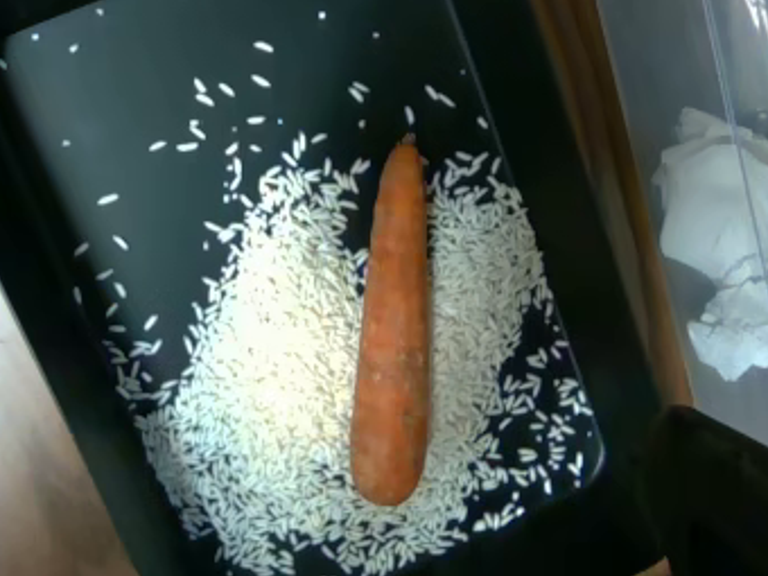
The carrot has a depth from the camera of 10.1 in.
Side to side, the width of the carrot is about 0.9 in.
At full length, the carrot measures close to 5.1 in.
